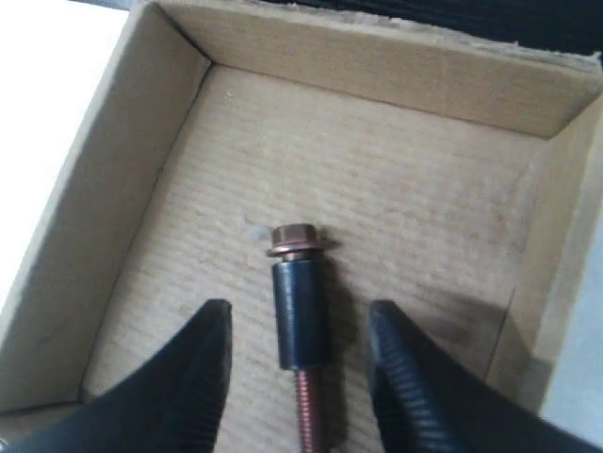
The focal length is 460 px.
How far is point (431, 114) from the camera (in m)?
0.17
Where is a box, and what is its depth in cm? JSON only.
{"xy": [113, 189], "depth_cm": 18.0}
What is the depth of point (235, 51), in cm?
18.0
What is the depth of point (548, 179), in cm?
14.5
